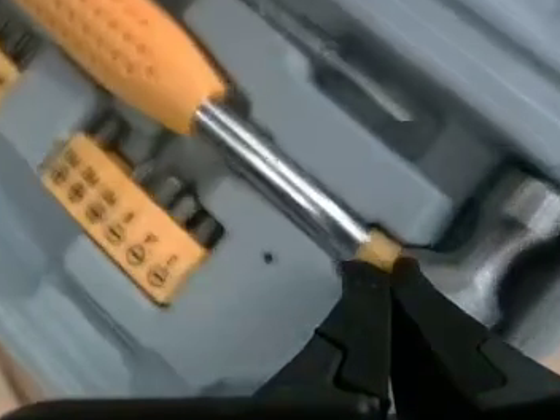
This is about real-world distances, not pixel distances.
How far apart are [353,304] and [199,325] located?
5.1 centimetres

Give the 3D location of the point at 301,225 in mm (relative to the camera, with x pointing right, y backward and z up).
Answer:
(5, -113, -3)

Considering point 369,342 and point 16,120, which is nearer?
point 369,342

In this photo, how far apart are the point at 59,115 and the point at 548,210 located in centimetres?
11.9

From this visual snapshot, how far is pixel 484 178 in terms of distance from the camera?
104mm

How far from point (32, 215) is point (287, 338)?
3.35 inches

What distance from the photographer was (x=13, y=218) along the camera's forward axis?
0.512 ft

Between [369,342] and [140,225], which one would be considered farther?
[140,225]

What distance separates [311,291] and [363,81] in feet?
0.158

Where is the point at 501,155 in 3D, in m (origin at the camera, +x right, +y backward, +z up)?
(0.047, -0.103, 0.012)

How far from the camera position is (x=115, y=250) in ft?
0.427

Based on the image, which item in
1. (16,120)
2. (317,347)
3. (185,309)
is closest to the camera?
(317,347)

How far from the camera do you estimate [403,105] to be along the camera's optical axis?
0.112 metres

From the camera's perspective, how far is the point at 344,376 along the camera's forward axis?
0.061 metres

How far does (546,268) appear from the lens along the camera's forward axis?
0.330 feet

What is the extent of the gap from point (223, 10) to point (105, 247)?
0.208ft

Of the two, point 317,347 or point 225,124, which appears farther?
point 225,124

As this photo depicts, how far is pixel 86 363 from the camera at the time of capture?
0.136 m

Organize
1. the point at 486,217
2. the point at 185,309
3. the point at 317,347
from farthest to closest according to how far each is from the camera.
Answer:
the point at 185,309, the point at 486,217, the point at 317,347

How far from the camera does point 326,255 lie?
4.37 inches

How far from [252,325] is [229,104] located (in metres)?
0.051

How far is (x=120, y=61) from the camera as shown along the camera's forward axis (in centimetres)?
12.4

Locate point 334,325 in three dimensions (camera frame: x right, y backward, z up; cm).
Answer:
(0.8, -7.5, -1.7)
